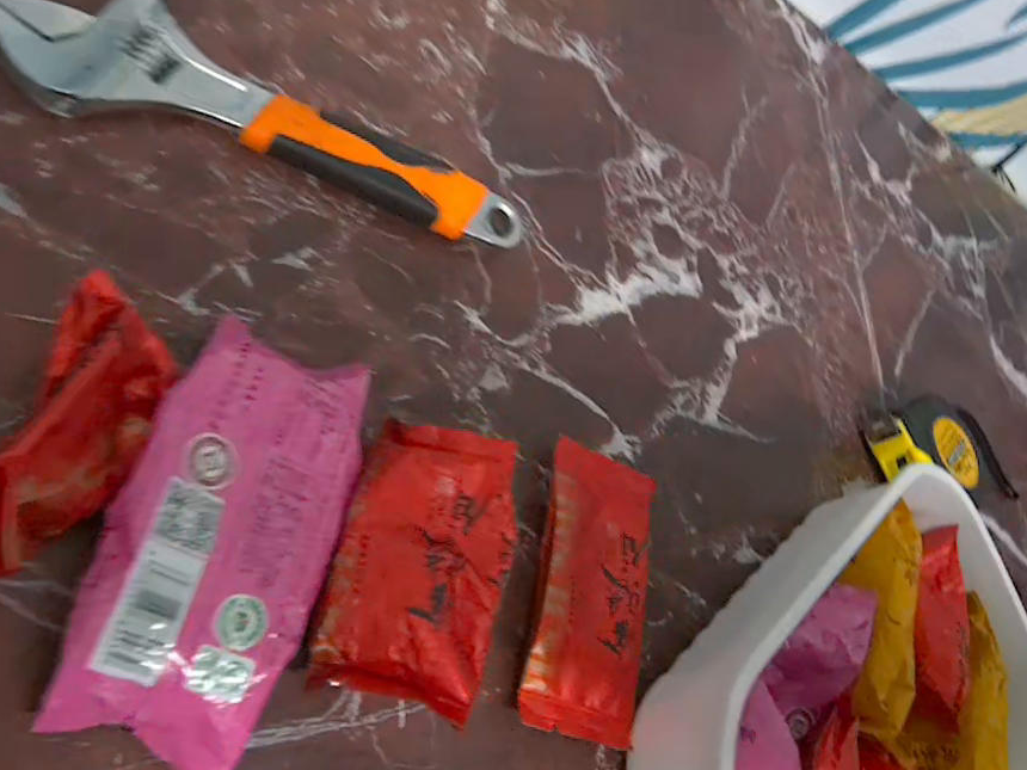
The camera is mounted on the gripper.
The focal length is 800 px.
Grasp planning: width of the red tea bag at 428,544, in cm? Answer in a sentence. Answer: Measured across, the red tea bag at 428,544 comes to 5.5 centimeters.
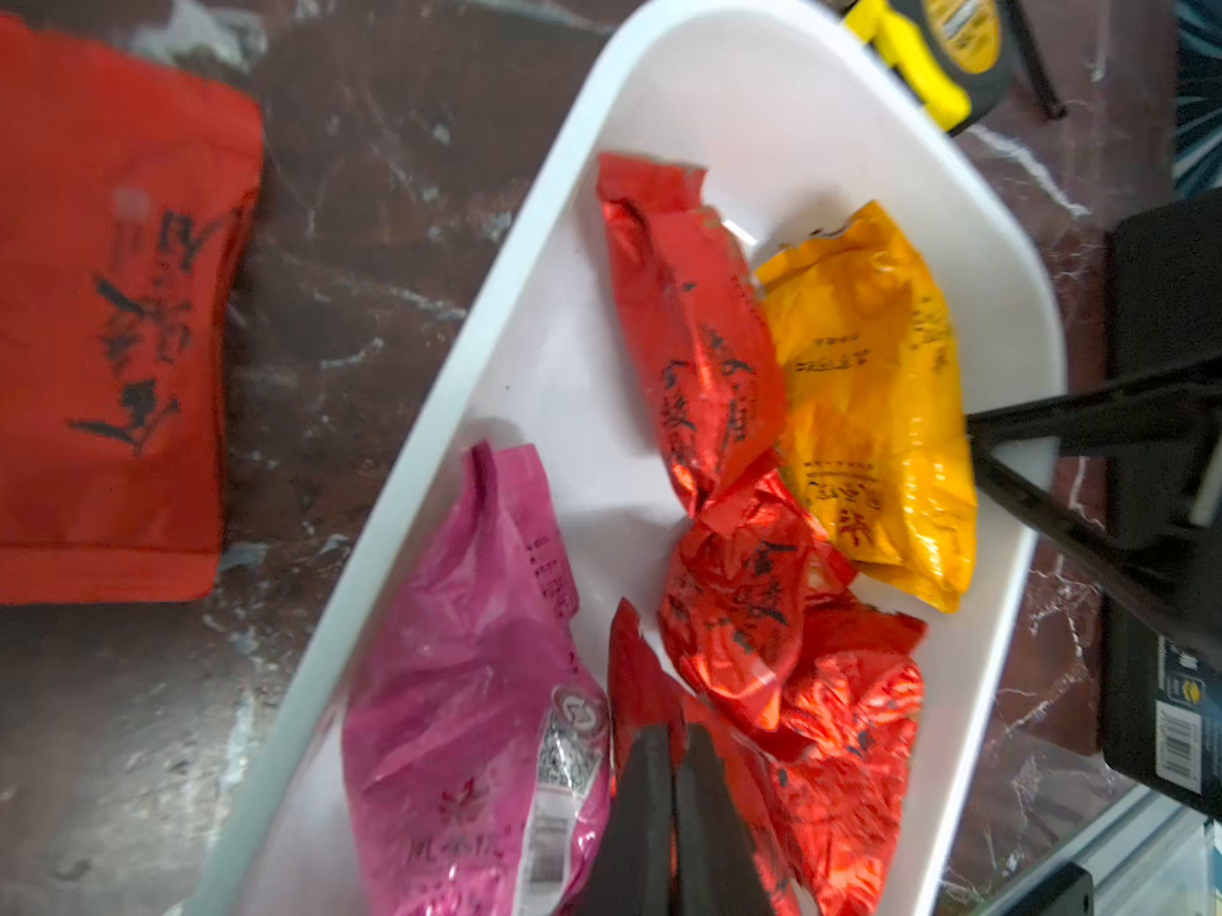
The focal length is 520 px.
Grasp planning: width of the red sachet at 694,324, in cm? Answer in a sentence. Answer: Measured across, the red sachet at 694,324 comes to 4.2 centimeters.
